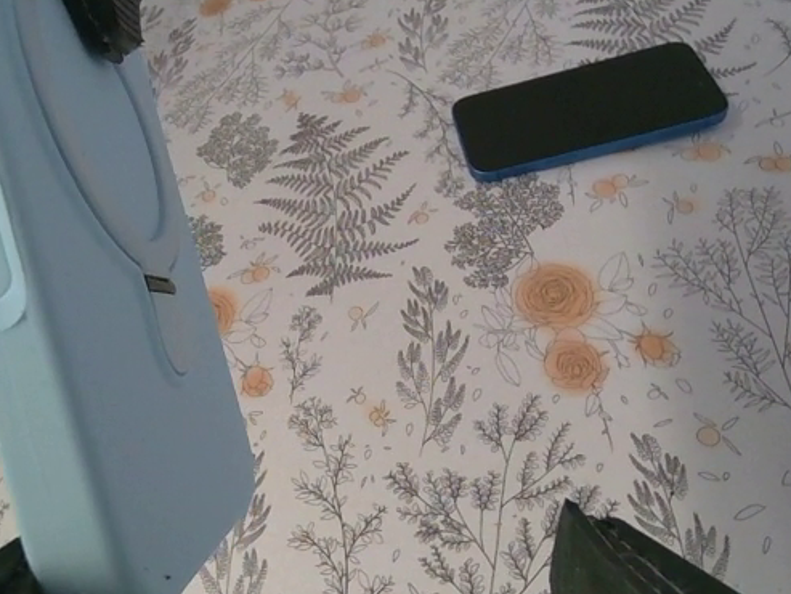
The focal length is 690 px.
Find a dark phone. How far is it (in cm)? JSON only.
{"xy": [634, 100], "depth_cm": 40.3}
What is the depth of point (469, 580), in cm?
29.3
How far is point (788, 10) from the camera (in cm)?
42.4
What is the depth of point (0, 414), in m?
0.078
